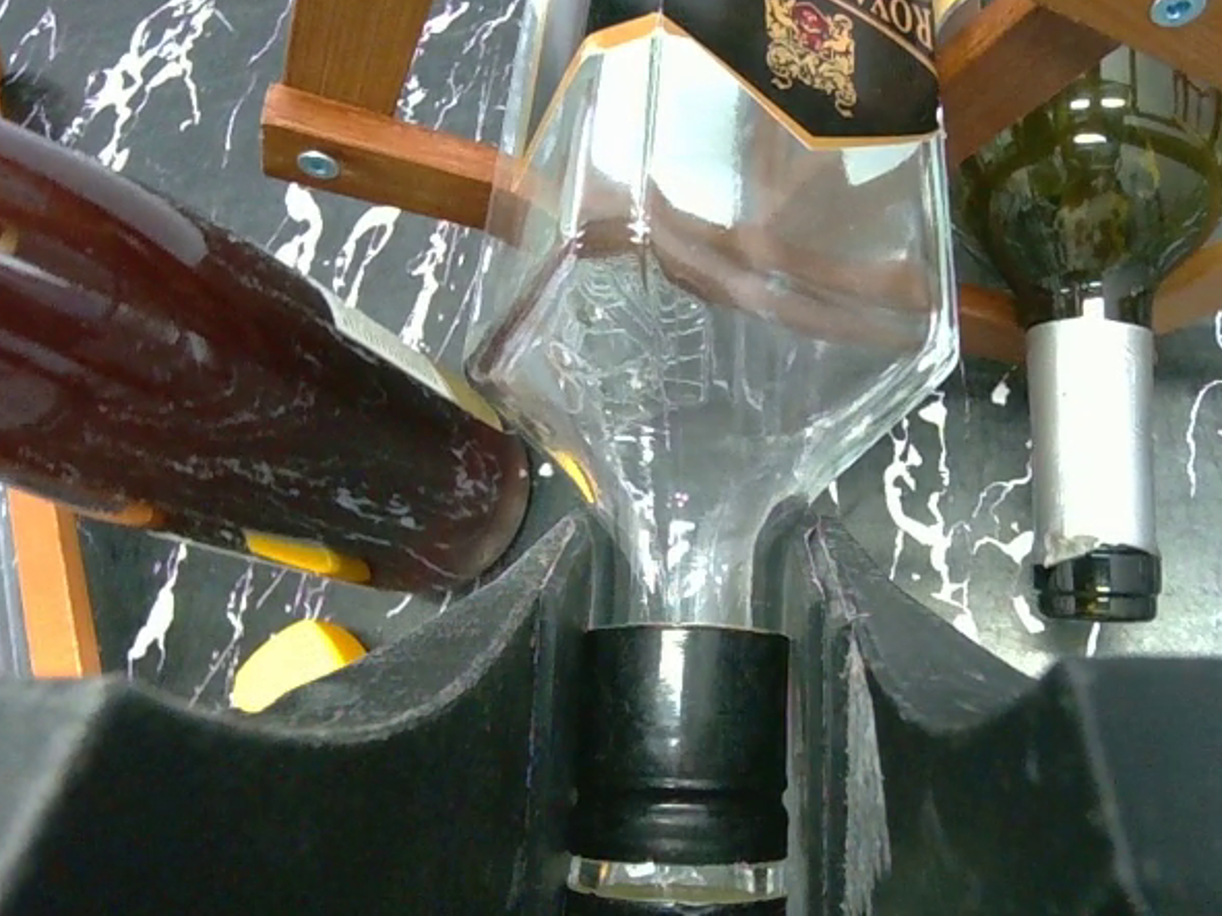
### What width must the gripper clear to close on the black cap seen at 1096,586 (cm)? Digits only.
1.7

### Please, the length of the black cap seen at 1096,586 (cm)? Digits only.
2.8

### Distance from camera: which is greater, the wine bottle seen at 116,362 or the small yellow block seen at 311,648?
small yellow block

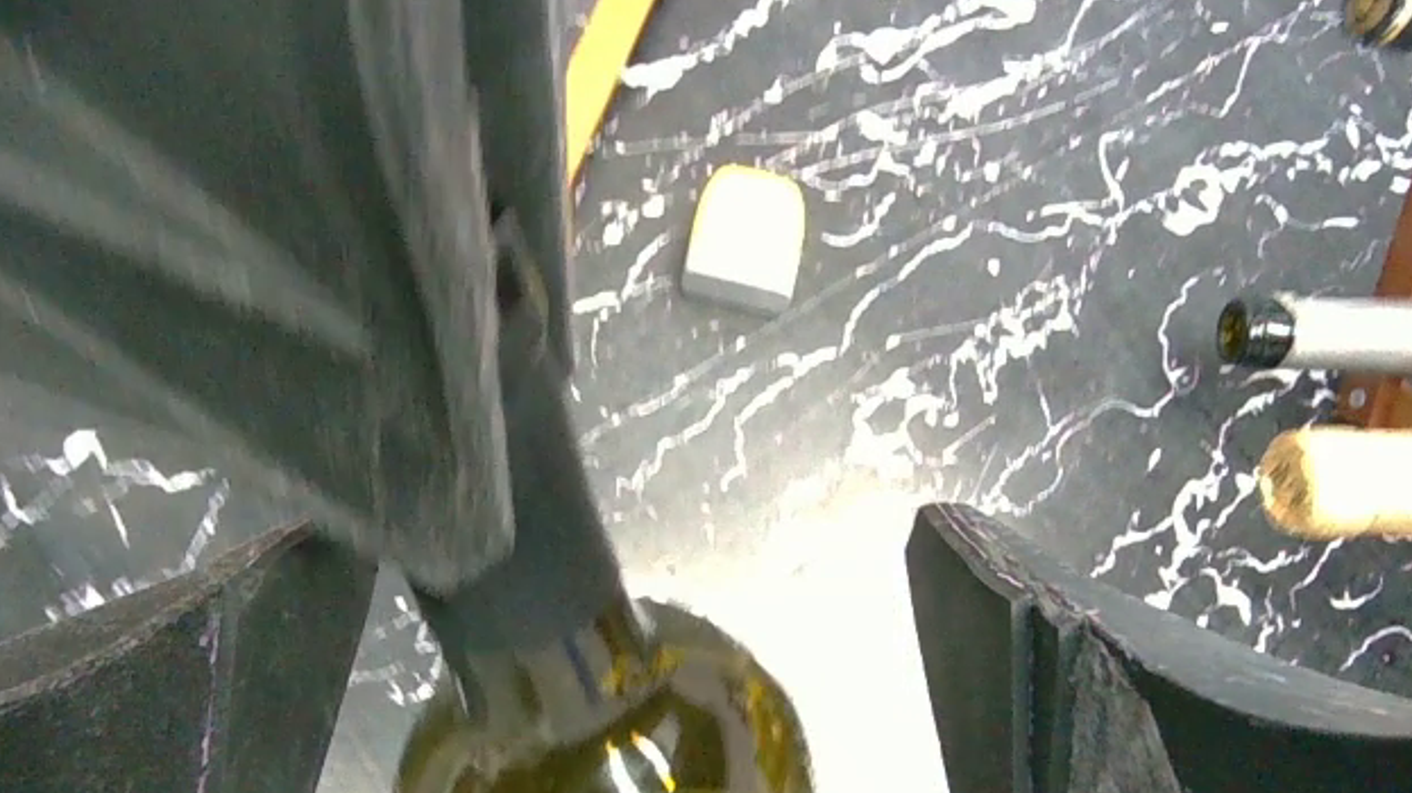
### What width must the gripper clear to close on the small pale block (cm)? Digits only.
4.3

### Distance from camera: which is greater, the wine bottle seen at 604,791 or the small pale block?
small pale block

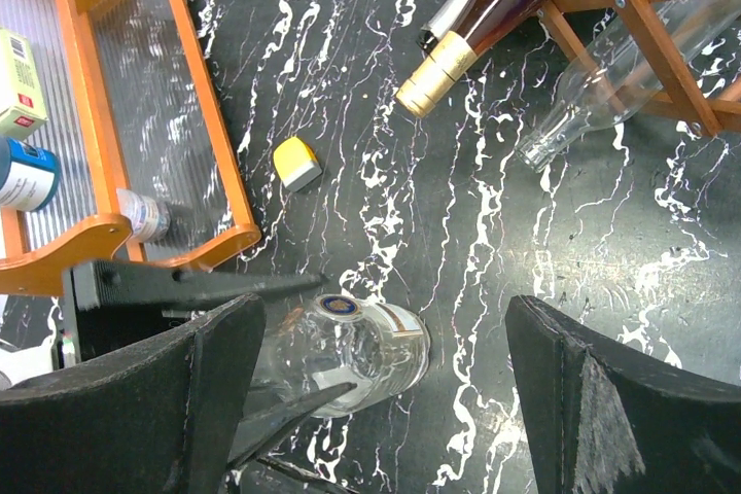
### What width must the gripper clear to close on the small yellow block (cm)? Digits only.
4.7

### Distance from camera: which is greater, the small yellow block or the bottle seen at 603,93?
small yellow block

